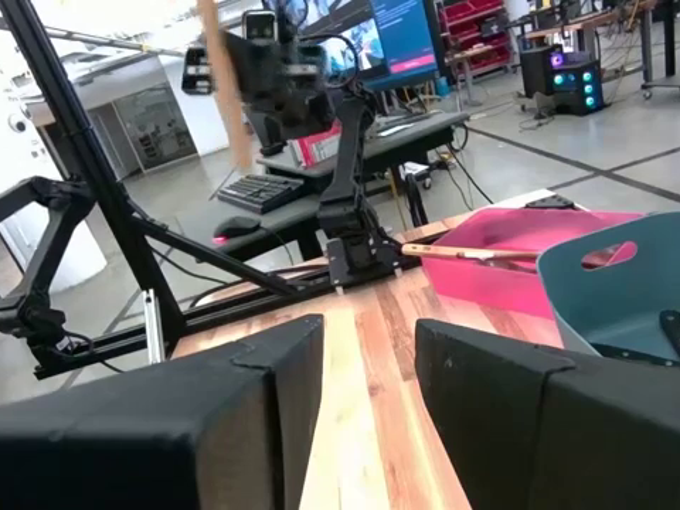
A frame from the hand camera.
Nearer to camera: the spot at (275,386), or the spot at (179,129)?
The spot at (275,386).

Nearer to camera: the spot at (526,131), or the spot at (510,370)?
The spot at (510,370).

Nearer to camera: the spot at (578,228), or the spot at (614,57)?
The spot at (578,228).

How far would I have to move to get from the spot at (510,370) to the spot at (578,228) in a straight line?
~2.3 ft.

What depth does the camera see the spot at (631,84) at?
~15.6 ft.

